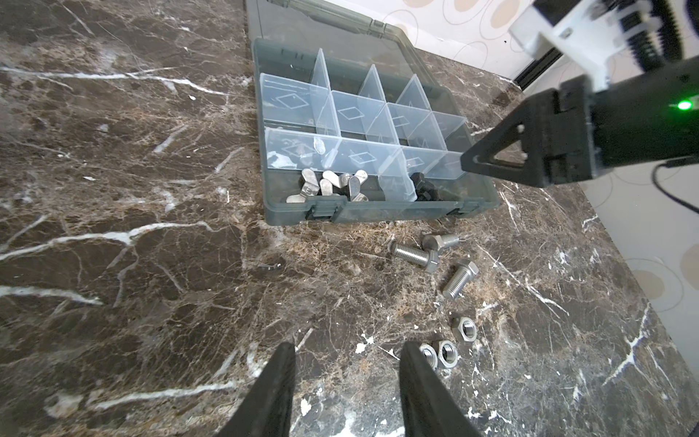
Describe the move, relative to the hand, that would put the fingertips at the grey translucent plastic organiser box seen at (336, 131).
Left: 0.4 inches, up: 1.9 inches, forward: 7.9 inches.
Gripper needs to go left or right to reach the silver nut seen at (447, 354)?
Right.
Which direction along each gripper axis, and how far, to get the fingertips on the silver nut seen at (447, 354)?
Right: 4.2 inches, down: 5.8 inches, forward: 4.1 inches.
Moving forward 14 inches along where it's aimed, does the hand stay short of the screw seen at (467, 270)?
No.
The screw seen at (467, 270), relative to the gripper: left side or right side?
Right.
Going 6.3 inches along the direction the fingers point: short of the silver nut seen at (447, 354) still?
No.
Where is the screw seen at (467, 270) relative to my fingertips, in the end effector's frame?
Right: 5.7 inches, down: 3.8 inches, forward: 6.8 inches.
